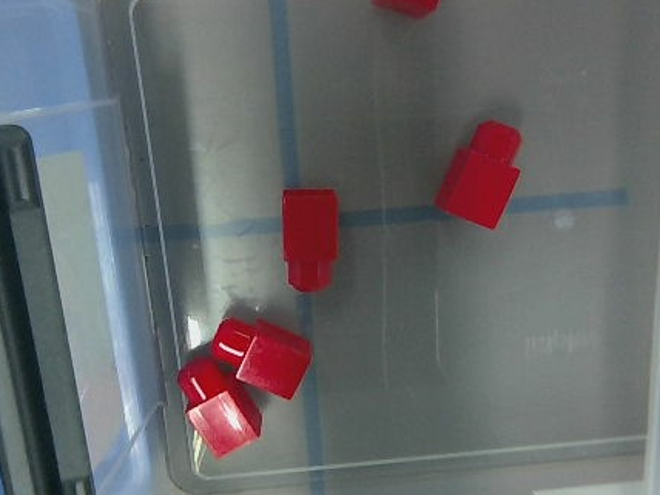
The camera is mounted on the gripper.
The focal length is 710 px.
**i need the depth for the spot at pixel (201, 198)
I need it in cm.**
42.2cm

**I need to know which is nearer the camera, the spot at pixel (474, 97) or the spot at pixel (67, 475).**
The spot at pixel (67, 475)

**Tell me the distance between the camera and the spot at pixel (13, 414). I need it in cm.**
26.6cm

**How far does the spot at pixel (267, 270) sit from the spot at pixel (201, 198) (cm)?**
5.9cm

